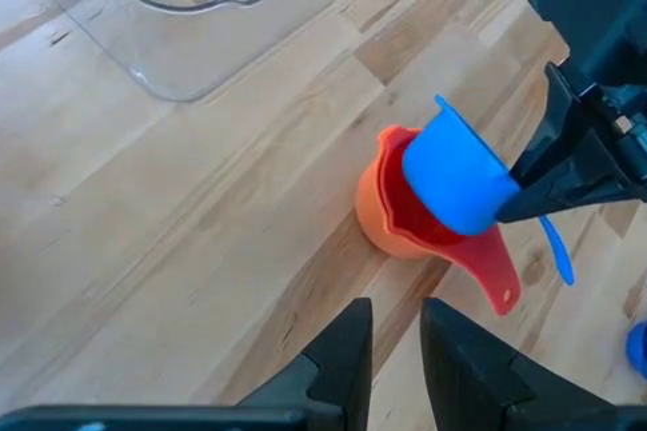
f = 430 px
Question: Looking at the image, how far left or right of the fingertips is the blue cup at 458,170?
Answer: Estimate: 4.1 cm right.

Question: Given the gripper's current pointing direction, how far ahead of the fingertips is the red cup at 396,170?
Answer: That'd be 17.0 cm.

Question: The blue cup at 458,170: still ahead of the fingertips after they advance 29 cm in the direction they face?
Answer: No.

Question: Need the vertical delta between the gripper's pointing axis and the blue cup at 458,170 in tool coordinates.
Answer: 1.4 cm up in the tool frame.

